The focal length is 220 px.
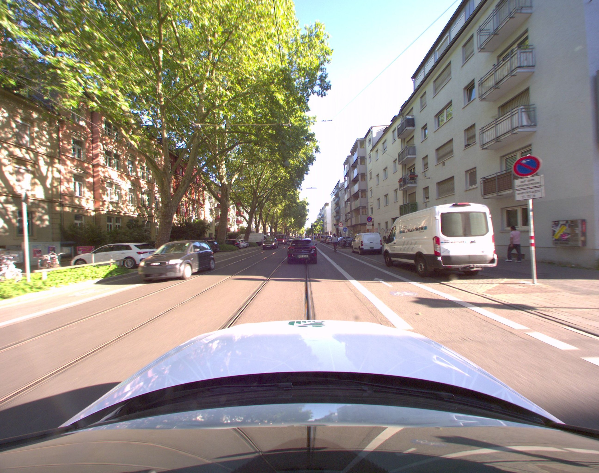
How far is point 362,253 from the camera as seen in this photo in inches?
729

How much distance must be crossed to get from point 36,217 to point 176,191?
12097 millimetres

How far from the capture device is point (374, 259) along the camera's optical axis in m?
14.4

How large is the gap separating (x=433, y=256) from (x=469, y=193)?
10.0 meters

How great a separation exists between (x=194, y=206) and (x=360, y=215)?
31.0 meters

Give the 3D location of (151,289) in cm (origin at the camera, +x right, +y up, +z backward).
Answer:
(-485, -171, -715)

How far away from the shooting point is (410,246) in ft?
29.7

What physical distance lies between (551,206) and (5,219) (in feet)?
107

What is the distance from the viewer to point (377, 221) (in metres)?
32.3

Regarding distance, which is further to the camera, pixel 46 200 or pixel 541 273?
pixel 46 200

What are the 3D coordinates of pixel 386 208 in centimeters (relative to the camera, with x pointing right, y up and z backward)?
(1061, 340, -2865)

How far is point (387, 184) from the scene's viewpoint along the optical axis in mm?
28084

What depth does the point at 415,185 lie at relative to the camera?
70.0 ft

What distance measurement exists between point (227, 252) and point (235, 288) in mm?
20094

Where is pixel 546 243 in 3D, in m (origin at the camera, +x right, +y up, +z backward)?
(10.73, -0.36, -9.91)

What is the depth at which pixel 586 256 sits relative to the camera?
8.54 meters

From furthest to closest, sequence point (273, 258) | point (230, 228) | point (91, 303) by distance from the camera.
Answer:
point (230, 228) > point (273, 258) > point (91, 303)

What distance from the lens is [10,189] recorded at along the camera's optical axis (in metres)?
16.4

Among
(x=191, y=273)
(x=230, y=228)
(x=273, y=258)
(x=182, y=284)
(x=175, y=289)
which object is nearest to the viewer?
(x=175, y=289)

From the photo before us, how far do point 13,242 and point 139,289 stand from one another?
1860 centimetres

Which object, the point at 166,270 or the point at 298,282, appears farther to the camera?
the point at 166,270

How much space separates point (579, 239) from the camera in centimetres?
854

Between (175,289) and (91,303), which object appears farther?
(175,289)
